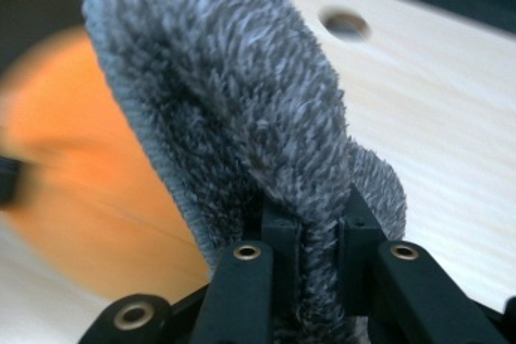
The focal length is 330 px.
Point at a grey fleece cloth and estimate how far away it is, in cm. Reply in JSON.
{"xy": [220, 77], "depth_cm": 7.2}
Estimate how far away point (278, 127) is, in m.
0.074
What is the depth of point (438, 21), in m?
0.361
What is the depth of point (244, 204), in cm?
9.0
